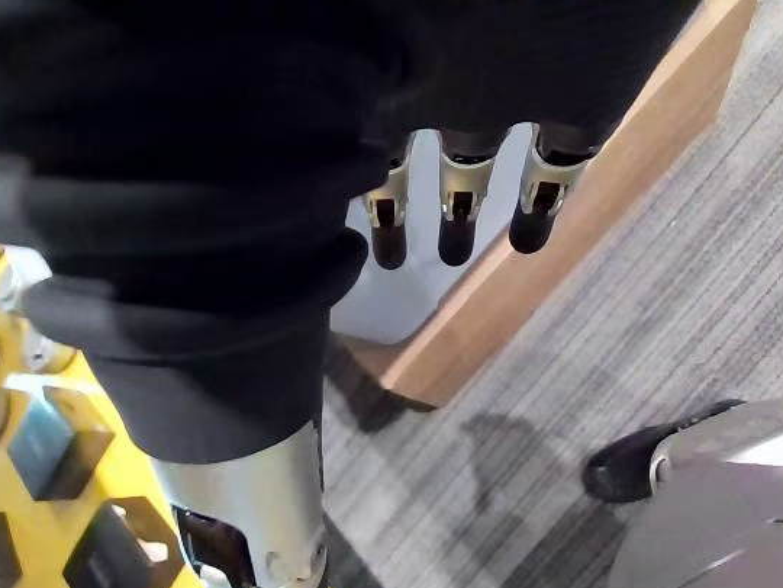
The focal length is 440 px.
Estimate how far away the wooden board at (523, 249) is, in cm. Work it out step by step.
Real size ~ 52.8 cm
Edge pixels: (381, 384), (742, 43)
Apparent size = sqrt((742 - 381)**2 + (384 - 43)**2) = 497 px
Distance = focal length * real size / apparent size = 440 * 52.8 / 497 = 46.7 cm
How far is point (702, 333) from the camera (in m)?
0.51
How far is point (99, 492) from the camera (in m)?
0.55
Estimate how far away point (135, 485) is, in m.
0.54
